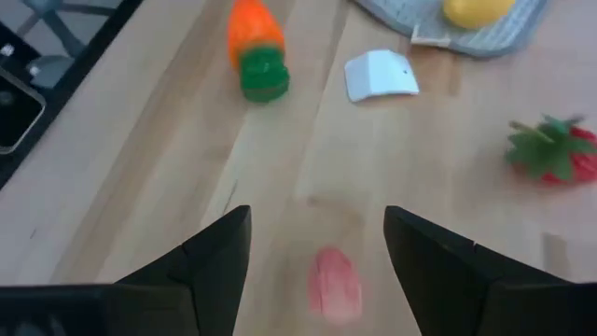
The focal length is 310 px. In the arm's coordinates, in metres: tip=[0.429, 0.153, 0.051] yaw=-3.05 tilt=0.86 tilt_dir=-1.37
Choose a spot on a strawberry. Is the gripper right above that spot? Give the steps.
Strawberry: at (552, 153)
Where the gripper would land: (330, 252)
Error right in the picture ≈ 0.113 m
Error up in the picture ≈ 0.042 m
Picture right, in the arm's axes = (cos(yaw), sin(yaw)) = (cos(-3.05), sin(-3.05)) = (-0.996, -0.091)
Picture up, in the arm's axes = (-sin(yaw), cos(yaw)) = (0.091, -0.996)
Move = error right × picture right + error up × picture up = 0.113 × (-0.996, -0.091) + 0.042 × (0.091, -0.996) = (-0.109, -0.052) m
New position = tip + move = (0.429, 0.153) + (-0.109, -0.052) = (0.320, 0.101) m
Length of the move = √((-0.109)² + (-0.052)²) = 0.121 m
Lined up (within 0.02 m)? 0.121 ≥ 0.02, so no
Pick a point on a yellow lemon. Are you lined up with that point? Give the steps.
Yellow lemon: at (471, 14)
Where the gripper would land: (330, 252)
Error right in the picture ≈ 0.101 m
Error up in the picture ≈ 0.146 m
Picture right, in the arm's axes = (cos(yaw), sin(yaw)) = (cos(-3.05), sin(-3.05)) = (-0.996, -0.091)
Picture up, in the arm's axes = (-sin(yaw), cos(yaw)) = (0.091, -0.996)
Move = error right × picture right + error up × picture up = 0.101 × (-0.996, -0.091) + 0.146 × (0.091, -0.996) = (-0.087, -0.155) m
New position = tip + move = (0.429, 0.153) + (-0.087, -0.155) = (0.342, -0.002) m
Length of the move = √((-0.087)² + (-0.155)²) = 0.178 m
Lined up (within 0.02 m)? 0.178 ≥ 0.02, so no
